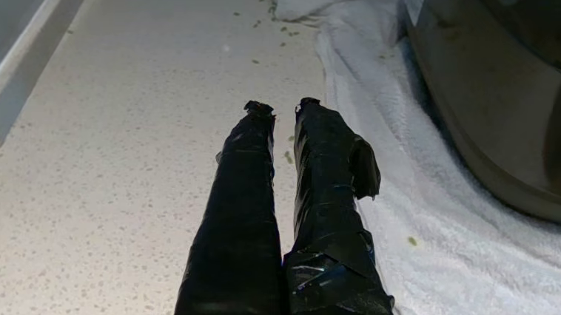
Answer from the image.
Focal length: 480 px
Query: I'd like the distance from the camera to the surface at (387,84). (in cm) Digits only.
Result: 51.6
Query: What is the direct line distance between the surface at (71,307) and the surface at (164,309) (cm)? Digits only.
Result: 6.5
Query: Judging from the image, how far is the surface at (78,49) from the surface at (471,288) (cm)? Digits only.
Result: 45.4
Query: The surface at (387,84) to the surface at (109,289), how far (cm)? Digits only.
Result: 33.8
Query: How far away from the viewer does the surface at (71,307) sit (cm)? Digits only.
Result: 32.1
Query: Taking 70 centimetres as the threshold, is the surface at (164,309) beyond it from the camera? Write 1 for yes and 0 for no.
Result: 0
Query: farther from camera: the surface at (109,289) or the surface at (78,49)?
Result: surface at (78,49)
